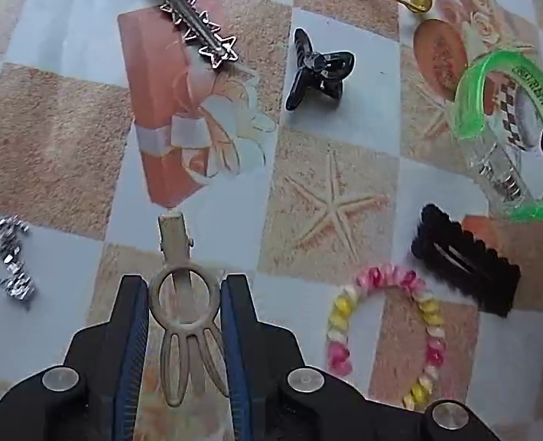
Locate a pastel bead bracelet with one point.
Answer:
(387,335)

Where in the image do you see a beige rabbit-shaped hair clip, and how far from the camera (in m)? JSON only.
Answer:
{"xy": [184, 319], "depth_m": 0.129}

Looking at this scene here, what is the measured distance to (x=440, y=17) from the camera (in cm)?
25.8

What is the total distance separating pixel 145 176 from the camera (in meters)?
0.19

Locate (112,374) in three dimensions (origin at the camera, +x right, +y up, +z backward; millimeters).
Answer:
(-27, -28, -78)

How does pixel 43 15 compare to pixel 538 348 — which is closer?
pixel 43 15

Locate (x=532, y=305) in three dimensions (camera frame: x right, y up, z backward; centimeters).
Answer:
(15.8, -5.4, -25.0)

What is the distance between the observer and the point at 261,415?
0.247 ft

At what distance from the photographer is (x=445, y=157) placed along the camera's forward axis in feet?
0.79

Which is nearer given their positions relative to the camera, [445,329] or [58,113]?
[58,113]

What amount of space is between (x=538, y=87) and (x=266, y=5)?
143mm

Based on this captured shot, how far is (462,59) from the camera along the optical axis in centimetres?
25.7

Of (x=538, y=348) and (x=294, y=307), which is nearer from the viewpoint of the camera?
(x=294, y=307)

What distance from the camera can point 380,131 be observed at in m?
0.23

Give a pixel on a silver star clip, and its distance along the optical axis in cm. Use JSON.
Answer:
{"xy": [192, 21], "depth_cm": 19.8}

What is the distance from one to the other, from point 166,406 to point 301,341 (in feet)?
0.21

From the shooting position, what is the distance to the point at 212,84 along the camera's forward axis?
205mm

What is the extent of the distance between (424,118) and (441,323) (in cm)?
10.6

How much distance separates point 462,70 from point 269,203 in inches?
5.89

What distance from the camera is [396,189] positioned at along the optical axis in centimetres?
22.7

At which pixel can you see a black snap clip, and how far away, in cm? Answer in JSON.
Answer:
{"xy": [467, 258], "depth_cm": 23.1}
